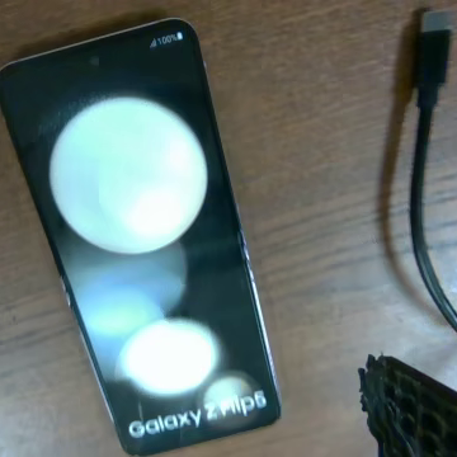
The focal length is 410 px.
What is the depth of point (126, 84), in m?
0.140
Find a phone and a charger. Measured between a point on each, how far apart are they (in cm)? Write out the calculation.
Phone: pixel (136, 241), depth ~ 15.4 cm
Charger: pixel (420, 239), depth ~ 15.5 cm
Offset across the image ~ 10.7 cm
Depth offset = 15.5 - 15.4 = 0.1 cm
Distance = sqrt(offset across the image**2 + depth offset**2) = sqrt(10.7**2 + 0.1**2) = 10.7 cm
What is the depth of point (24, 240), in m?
0.160
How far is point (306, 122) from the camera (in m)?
0.153
